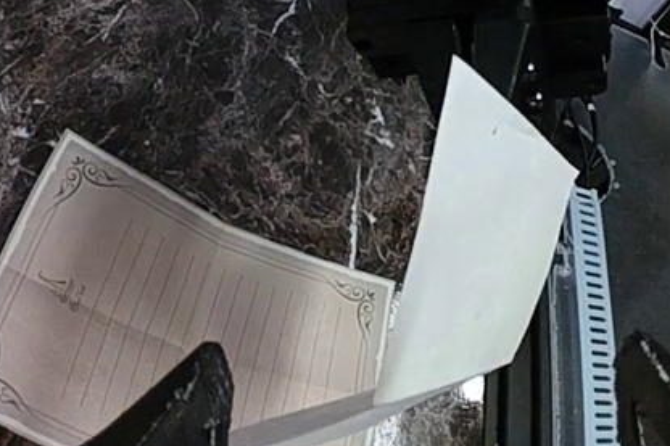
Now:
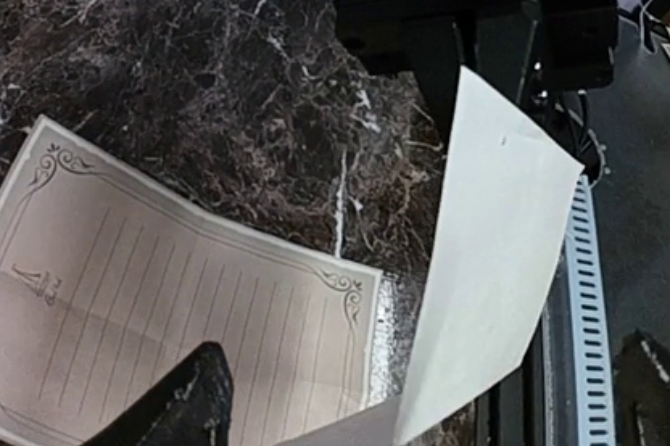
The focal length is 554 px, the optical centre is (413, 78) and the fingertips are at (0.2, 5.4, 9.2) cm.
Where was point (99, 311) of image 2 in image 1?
[120, 317]
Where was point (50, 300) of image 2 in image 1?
[74, 306]
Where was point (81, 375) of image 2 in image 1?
[103, 378]
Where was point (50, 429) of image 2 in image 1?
[73, 428]
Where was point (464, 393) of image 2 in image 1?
[450, 372]
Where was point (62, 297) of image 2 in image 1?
[85, 303]
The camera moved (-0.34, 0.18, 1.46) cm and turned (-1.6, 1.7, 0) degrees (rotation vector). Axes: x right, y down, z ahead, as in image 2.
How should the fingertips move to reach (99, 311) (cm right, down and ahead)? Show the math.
In image 1: (120, 317)
Lens distortion: too large to triangulate
Depth by eye ≈ 26.5 cm
Right of the camera ≈ -18.2 cm
Down from the camera ≈ 13.5 cm
Offset = (right, down, depth) − fingertips = (-18.2, 13.5, 26.5) − (0.2, 5.4, 9.2) = (-18.4, 8.1, 17.3) cm
Between the fingers? no
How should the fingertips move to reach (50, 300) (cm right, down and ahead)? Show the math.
In image 1: (74, 306)
Lens distortion: too large to triangulate
Depth by eye ≈ 24.8 cm
Right of the camera ≈ -20.4 cm
Down from the camera ≈ 12.5 cm
Offset = (right, down, depth) − fingertips = (-20.4, 12.5, 24.8) − (0.2, 5.4, 9.2) = (-20.6, 7.1, 15.6) cm
Between the fingers? no
